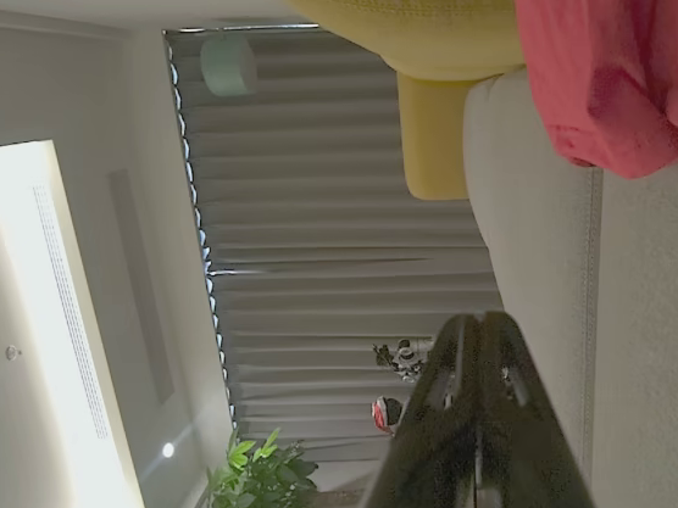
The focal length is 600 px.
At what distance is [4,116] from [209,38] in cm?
116.9

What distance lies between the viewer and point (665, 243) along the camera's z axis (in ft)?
0.86

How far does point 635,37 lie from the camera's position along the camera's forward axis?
0.22 meters

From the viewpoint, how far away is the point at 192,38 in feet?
12.76

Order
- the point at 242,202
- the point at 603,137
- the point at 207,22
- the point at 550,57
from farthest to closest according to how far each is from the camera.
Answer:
1. the point at 242,202
2. the point at 207,22
3. the point at 550,57
4. the point at 603,137

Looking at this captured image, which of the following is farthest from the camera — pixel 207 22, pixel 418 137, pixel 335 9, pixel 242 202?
pixel 242 202

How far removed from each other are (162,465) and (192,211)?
1647 mm

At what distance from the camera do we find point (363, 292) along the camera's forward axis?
4.14 m

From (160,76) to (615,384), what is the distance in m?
3.94

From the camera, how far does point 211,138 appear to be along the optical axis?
4047 millimetres

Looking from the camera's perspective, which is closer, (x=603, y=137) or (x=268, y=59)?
(x=603, y=137)

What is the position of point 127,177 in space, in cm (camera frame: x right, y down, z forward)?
(-121.5, -44.8, 392.5)

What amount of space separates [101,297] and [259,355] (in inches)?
43.53

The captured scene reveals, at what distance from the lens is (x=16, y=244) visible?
298.9cm

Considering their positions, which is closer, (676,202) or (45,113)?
(676,202)

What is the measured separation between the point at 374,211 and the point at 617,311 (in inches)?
144.74

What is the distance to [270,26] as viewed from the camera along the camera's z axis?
3820mm

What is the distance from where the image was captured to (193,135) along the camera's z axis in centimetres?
405.7

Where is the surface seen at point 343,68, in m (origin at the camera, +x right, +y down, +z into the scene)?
(0.040, -1.138, 3.835)

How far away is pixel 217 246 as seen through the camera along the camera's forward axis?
4.20m

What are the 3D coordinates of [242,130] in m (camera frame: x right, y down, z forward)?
(-0.578, -0.764, 4.011)

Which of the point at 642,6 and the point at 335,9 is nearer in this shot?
the point at 642,6

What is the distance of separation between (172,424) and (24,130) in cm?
204.8
